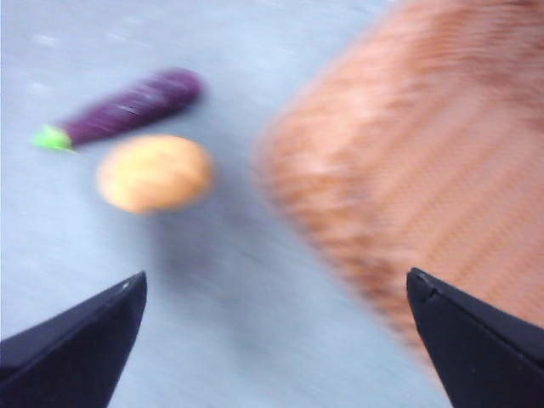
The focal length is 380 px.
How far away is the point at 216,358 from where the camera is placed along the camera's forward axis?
1.028 feet

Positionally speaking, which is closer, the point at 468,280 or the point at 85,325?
the point at 85,325

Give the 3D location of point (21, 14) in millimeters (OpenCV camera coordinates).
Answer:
(-327, -243, 489)

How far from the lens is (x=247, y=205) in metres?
0.371

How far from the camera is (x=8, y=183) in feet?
1.260

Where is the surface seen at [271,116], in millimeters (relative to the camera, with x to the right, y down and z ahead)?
(-8, -95, 418)

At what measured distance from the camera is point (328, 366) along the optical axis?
0.311m

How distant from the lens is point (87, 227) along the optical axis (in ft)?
1.194

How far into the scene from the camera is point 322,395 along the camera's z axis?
302mm

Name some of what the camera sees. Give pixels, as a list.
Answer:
- green stem (51, 138)

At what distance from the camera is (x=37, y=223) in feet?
1.199

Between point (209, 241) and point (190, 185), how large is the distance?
0.187 feet

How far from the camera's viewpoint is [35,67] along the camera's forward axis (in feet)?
1.481

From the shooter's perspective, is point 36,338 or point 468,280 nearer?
point 36,338

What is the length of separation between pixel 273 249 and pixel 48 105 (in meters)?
0.299

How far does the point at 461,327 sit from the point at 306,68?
40.4 cm

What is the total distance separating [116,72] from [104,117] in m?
0.096

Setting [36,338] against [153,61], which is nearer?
[36,338]
